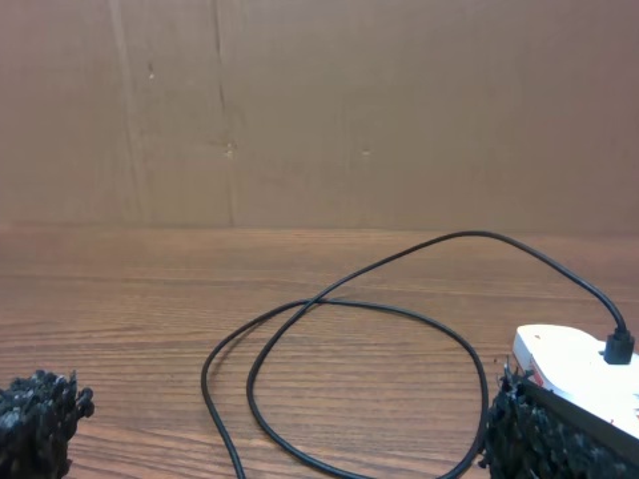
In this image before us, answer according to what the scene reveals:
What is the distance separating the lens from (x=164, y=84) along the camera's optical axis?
0.577 m

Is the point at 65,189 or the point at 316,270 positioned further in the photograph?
the point at 65,189

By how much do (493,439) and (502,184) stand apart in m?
0.556

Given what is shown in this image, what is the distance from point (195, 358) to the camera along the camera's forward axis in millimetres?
388

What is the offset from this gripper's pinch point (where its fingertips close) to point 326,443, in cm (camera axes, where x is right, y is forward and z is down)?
(1.2, 21.5, 11.2)

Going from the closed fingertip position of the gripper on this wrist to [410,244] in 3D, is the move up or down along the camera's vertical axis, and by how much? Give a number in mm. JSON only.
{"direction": "up", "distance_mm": 28}

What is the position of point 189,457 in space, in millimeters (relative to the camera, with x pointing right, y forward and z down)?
(-92, 297, 153)

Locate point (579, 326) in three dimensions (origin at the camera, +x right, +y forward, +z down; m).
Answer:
(0.249, 0.433, 0.084)

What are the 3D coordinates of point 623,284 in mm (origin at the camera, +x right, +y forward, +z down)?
(337, 503, 50)

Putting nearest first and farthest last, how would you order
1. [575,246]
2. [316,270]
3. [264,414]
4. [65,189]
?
[264,414] → [316,270] → [575,246] → [65,189]

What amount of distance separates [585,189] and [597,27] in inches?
7.82

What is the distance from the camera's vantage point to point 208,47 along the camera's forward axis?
555 mm

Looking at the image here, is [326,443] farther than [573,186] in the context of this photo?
No

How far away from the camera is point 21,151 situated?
628 millimetres

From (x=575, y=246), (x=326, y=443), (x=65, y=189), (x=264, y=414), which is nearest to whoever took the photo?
(x=326, y=443)

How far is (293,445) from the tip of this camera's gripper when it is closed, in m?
0.242

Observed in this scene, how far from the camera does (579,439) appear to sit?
71mm

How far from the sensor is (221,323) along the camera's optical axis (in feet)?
1.429

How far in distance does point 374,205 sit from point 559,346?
344 mm

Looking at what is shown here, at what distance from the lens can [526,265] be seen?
0.541 metres

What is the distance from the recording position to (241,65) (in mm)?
561

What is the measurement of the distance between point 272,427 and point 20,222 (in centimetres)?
60.7

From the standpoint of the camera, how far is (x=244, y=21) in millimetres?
540

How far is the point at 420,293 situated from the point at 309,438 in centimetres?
22.5

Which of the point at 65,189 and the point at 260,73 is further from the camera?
the point at 65,189

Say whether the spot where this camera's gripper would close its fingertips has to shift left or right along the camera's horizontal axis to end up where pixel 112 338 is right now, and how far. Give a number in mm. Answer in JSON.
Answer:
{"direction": "left", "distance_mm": 198}

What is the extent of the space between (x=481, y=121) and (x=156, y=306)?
46.1 centimetres
